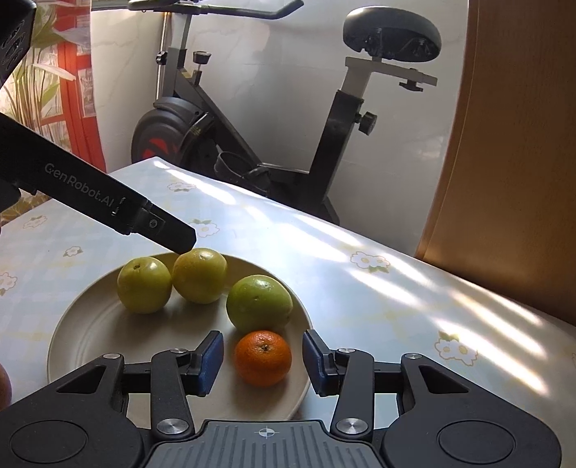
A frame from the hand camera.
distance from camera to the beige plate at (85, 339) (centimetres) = 19.5
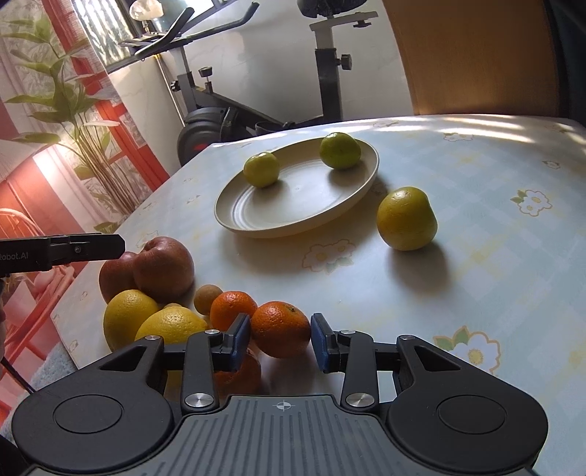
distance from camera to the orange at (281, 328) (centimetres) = 13.1
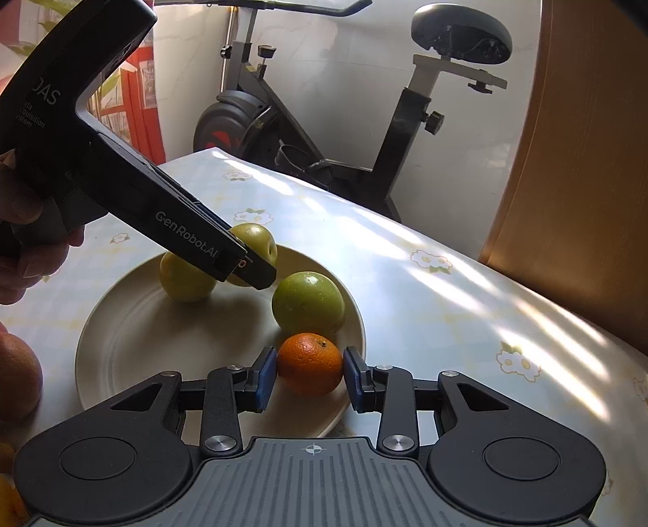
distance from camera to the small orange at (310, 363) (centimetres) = 13.2
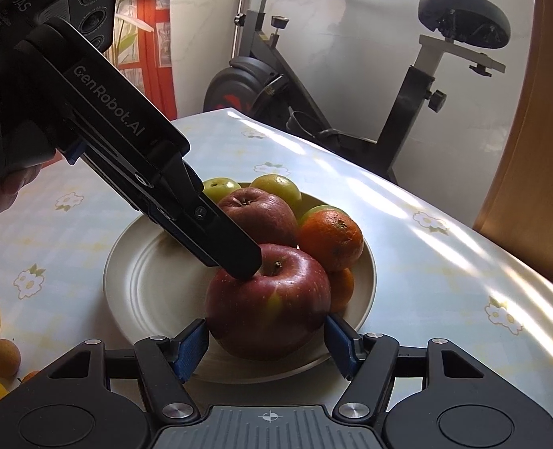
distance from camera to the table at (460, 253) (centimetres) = 26.8
